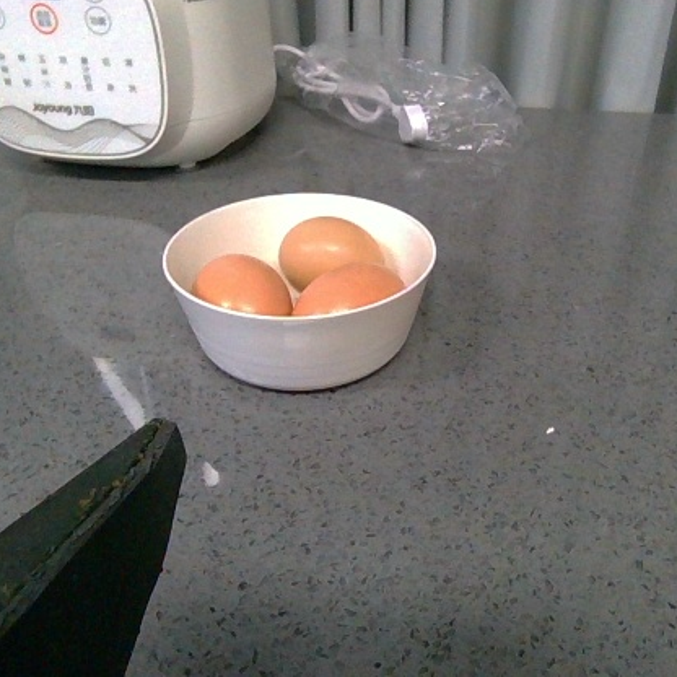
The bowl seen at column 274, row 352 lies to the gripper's left.
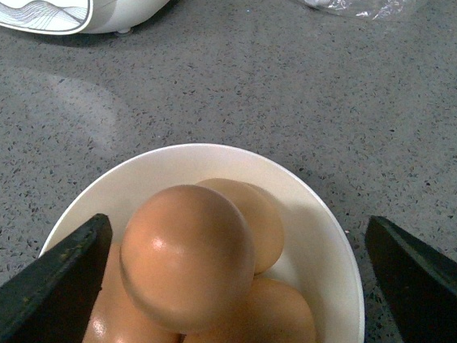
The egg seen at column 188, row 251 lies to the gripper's left.
